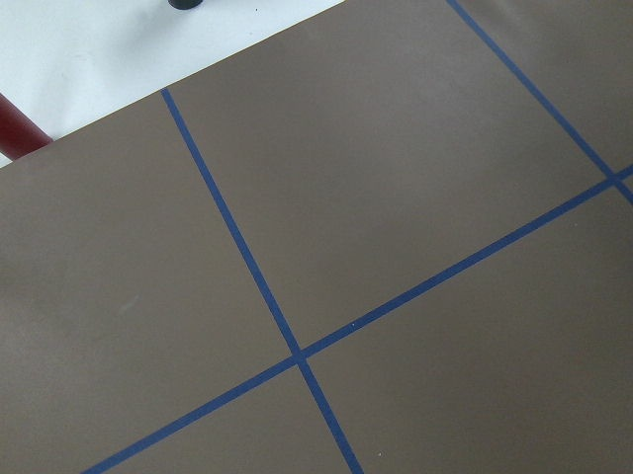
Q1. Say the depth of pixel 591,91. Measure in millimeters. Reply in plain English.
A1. Measured from the camera, pixel 591,91 is 553 mm away.

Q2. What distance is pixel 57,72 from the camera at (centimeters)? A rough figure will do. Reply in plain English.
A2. The camera sees pixel 57,72 at a depth of 69 cm.

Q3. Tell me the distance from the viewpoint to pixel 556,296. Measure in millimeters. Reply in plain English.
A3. The estimated depth of pixel 556,296 from the camera is 473 mm.

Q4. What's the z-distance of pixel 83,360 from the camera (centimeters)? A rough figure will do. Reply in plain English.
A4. Relative to the camera, pixel 83,360 sits at a depth of 49 cm.

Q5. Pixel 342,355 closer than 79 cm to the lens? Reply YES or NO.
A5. YES

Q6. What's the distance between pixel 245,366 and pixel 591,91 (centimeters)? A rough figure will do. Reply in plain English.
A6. Going straight from pixel 245,366 to pixel 591,91 covers 52 cm.

